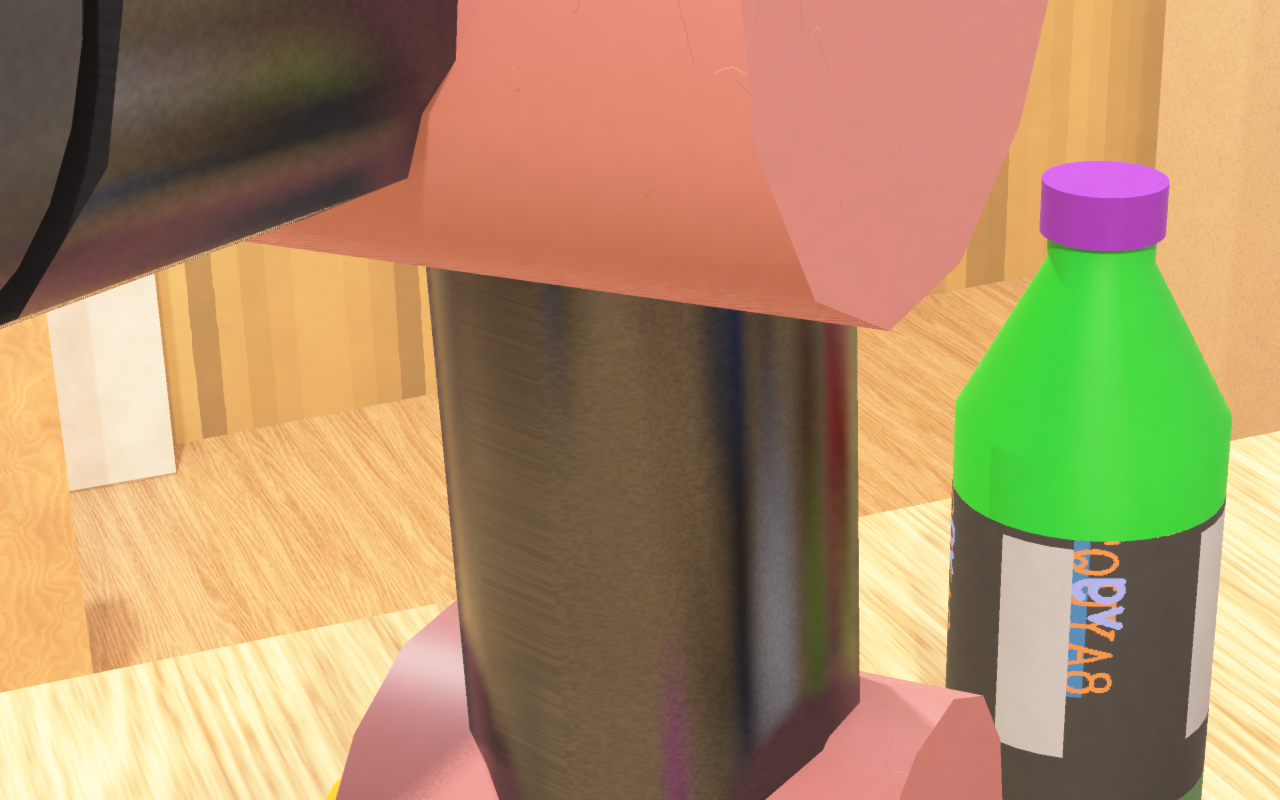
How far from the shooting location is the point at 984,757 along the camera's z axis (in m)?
0.407

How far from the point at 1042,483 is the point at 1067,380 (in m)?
0.025

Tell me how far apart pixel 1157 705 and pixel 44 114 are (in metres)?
0.476

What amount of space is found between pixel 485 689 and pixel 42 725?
15.01 inches

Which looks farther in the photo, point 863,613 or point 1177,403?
point 863,613

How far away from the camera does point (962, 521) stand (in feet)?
1.888

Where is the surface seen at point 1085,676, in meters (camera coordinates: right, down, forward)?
(0.109, 0.068, 0.565)

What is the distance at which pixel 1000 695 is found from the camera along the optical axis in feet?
1.895

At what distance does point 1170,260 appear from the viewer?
2.760 m

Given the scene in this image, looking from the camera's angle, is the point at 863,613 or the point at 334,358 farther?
the point at 334,358

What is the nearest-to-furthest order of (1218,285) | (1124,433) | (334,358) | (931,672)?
(1124,433), (931,672), (1218,285), (334,358)

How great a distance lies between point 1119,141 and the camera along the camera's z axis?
10.991 ft

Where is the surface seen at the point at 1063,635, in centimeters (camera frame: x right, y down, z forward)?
(10.3, 5.7, 56.2)

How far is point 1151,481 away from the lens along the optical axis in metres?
0.545

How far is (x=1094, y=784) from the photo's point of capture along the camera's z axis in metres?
0.576

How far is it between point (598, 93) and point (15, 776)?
571 mm

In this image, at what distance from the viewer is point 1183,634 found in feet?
1.861

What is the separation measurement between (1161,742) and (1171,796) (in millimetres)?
18

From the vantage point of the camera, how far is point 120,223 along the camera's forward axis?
0.148m

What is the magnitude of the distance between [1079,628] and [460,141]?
413 mm

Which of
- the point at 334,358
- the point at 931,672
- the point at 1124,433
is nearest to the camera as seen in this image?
the point at 1124,433

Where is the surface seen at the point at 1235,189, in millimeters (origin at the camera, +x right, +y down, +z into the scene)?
(674, -238, 2616)
